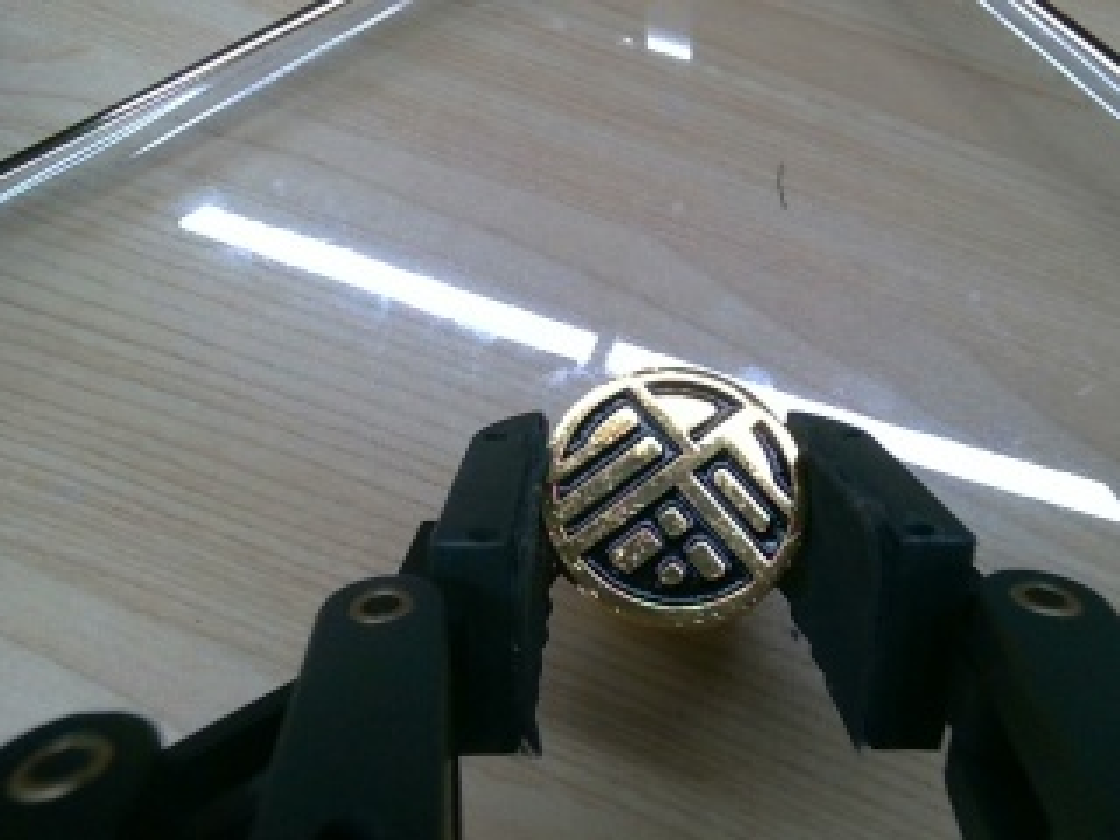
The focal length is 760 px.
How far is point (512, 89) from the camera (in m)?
0.159
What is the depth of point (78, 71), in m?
0.157
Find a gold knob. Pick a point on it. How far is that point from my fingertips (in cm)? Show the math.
Where the fingertips would meet: at (660, 478), depth ~ 11.2 cm
Gold knob: at (670, 481), depth ~ 8.6 cm
Forward = object depth - fingertip depth = 8.6 - 11.2 = -2.6 cm
Right of the fingertips ~ -0.1 cm
Down from the fingertips ~ -0.2 cm
Total distance = sqrt(forward**2 + right**2 + down**2) = sqrt((-2.6)**2 + (-0.1)**2 + (-0.2)**2) = 2.6 cm
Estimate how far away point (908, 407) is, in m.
0.138
